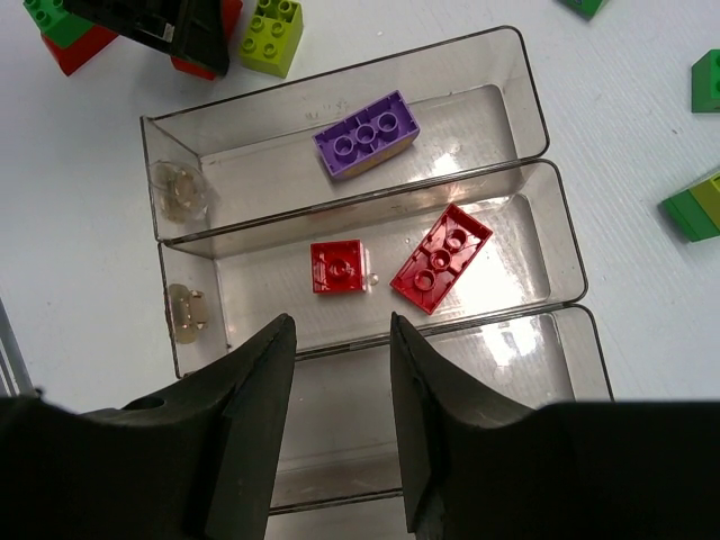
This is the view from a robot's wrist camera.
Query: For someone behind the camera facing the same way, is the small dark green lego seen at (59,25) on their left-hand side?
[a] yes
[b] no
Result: a
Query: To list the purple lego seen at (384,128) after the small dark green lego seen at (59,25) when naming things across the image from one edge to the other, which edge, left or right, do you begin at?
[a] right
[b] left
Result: b
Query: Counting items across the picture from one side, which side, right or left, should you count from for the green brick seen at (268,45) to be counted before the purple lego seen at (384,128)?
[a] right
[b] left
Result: b
